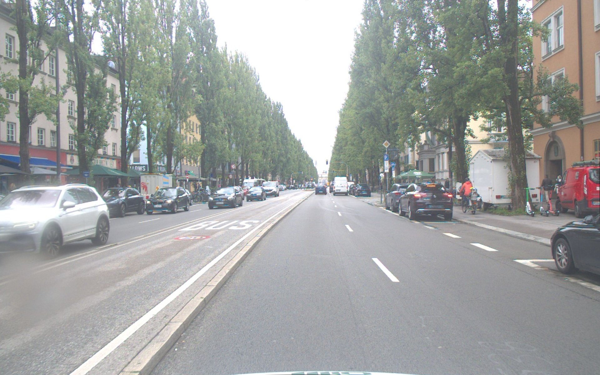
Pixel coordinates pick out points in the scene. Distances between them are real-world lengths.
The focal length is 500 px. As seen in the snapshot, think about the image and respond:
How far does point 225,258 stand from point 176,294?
318cm

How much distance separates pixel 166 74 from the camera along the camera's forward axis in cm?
4941

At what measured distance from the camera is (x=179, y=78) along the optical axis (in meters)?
56.8

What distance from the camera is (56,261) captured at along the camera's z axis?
1094cm

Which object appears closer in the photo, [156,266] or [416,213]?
[156,266]

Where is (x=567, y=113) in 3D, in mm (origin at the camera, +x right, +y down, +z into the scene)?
(11589, -2994, 22301)

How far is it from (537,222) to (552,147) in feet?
59.0

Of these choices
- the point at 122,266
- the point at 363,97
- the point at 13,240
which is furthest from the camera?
the point at 363,97

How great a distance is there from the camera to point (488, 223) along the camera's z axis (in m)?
18.9

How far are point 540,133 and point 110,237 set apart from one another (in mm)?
31041

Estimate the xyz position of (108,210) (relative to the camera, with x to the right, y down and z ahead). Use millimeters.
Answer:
(-5554, 709, 14306)

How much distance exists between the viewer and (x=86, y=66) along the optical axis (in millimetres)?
36408

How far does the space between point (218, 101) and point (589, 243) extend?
2687 inches

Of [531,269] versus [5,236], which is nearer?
[531,269]

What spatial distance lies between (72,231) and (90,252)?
1.03 m

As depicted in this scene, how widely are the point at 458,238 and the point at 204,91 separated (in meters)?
58.9

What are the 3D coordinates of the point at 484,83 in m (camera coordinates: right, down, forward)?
(7.66, -4.09, 21.49)

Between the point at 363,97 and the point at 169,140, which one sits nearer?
the point at 169,140

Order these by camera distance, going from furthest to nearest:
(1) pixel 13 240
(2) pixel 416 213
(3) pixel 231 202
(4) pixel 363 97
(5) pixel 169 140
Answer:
(4) pixel 363 97 → (5) pixel 169 140 → (3) pixel 231 202 → (2) pixel 416 213 → (1) pixel 13 240

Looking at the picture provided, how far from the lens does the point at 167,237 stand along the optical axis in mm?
14168

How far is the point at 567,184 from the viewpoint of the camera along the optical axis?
21.8m

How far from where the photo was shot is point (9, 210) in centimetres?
1209

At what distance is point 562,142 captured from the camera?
106ft
